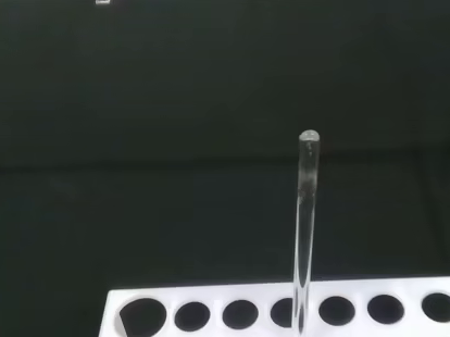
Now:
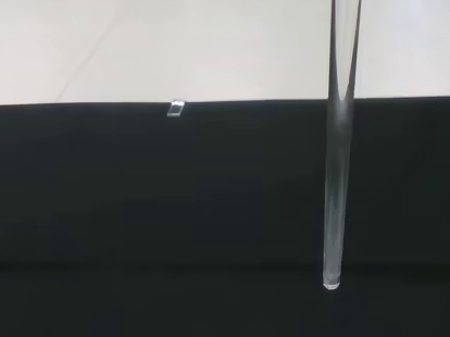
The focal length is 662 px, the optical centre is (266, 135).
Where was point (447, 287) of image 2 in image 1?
[390, 172]
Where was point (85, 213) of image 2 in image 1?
[14, 116]
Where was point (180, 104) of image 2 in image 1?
out of view
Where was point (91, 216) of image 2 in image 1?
[21, 119]
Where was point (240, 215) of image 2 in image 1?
[180, 111]
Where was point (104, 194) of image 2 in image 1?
[33, 94]
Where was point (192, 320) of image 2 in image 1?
[136, 221]
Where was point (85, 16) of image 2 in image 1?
out of view
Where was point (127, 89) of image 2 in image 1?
out of view
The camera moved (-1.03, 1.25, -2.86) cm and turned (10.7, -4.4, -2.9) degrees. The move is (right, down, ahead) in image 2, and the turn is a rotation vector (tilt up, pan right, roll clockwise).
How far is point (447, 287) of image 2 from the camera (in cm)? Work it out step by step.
Match in image 1: (390, 172)
Lens distortion: small
Corrected for the turn = (390, 172) rotated by (-10.7, 4.4, 2.9) degrees = (443, 309)
Disparity in y = 309 − 287 = 22 px
Pixels from centre = 309 − 135 = 174 px
Depth = (focal length × move down − pixels from centre × move ahead) / disparity = (662 × 1.25 − 174 × (-2.86)) / 22 = (827.5 − (-497.64)) / 22 = 1325.14 / 22 = 60.2 cm
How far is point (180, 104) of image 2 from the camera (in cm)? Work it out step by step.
Match in image 1: out of view, so can't triangulate
Depth ≈ 92.6 cm
